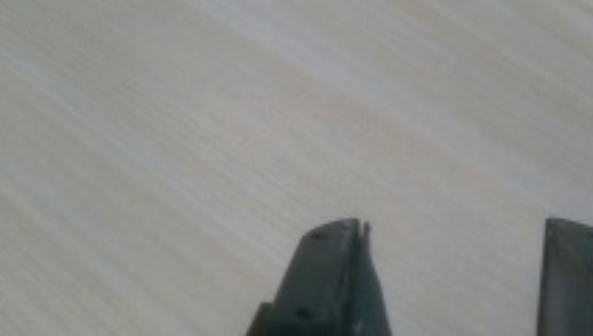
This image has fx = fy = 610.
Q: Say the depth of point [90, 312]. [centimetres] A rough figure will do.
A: The depth of point [90, 312] is 17 cm.
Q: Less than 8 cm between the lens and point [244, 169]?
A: No
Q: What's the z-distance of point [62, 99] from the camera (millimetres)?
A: Looking through the camera, point [62, 99] is about 206 mm away.
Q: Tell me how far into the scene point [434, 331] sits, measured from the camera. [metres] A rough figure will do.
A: From where the picture was taken, point [434, 331] is about 0.14 m away.
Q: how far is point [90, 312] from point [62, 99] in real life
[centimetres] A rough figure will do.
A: The straight-line distance between point [62, 99] and point [90, 312] is 7 cm.
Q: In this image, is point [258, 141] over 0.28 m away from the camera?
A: No
